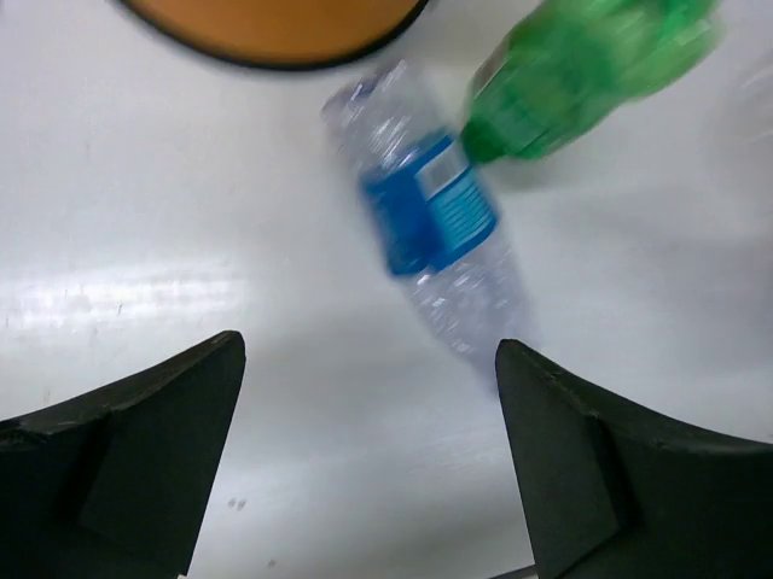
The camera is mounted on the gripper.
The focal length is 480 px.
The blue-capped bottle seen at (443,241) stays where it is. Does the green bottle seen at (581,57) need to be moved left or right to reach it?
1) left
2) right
1
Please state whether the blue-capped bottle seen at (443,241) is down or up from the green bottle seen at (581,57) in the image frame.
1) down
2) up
1
